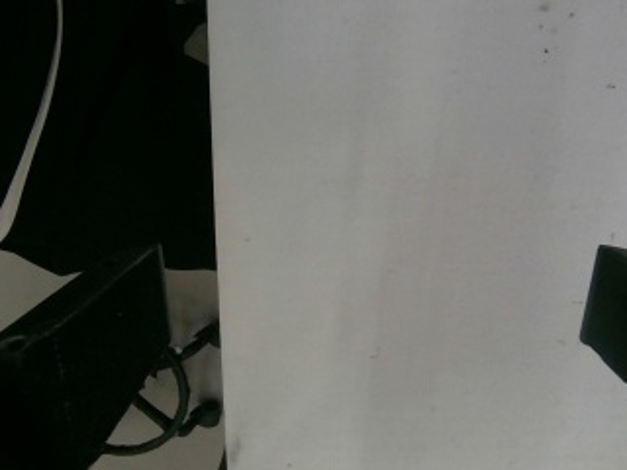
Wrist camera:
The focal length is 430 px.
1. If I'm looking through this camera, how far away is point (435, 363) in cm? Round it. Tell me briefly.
Around 27 cm.
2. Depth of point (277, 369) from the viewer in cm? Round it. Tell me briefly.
28 cm from the camera.
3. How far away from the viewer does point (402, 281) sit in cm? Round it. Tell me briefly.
26 cm from the camera.
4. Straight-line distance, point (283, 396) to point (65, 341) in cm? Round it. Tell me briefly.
Estimated: 23 cm.
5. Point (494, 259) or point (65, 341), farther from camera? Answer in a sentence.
Point (494, 259) is deeper.
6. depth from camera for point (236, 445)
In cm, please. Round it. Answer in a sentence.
Point (236, 445) sits about 29 cm away.
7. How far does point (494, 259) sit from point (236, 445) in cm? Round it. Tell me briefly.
Estimated: 21 cm.
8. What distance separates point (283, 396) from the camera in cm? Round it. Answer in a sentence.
I'd estimate 28 cm.
